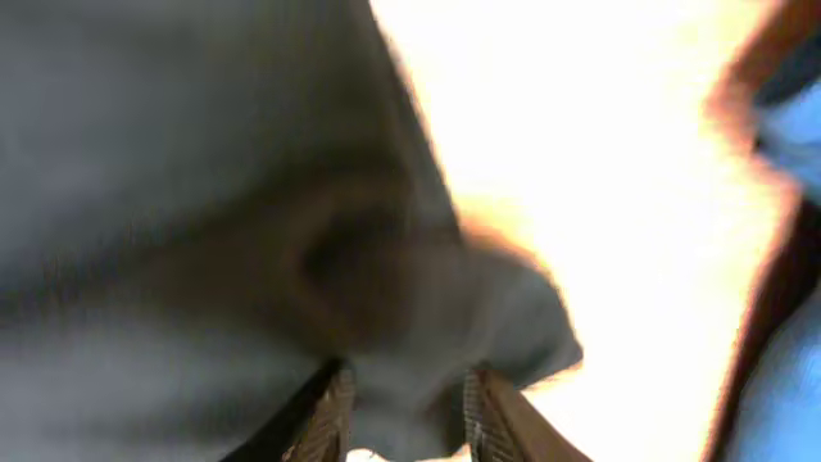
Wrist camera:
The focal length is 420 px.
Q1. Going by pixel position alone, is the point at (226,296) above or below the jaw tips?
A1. above

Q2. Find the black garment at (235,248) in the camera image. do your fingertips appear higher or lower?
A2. lower

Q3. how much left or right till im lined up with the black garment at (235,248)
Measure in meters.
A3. 0.061 meters to the left

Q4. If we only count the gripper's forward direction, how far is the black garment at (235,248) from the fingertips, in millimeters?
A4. 59 millimeters

